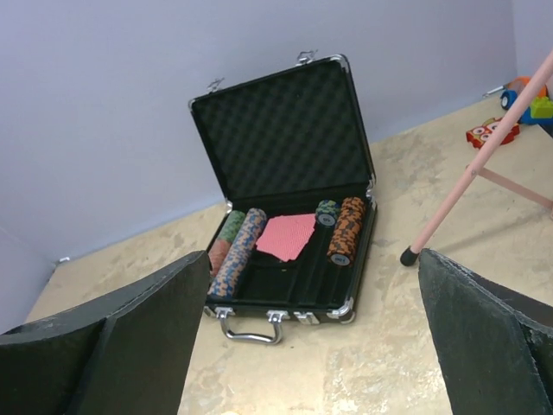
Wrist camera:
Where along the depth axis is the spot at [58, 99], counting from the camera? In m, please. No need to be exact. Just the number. 0.76
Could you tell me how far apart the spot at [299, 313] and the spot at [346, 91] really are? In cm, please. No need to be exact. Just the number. 32
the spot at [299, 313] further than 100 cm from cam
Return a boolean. False
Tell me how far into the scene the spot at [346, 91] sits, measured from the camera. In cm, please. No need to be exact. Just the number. 54
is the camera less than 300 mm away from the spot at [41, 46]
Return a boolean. False
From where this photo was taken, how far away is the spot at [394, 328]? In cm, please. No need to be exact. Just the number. 44
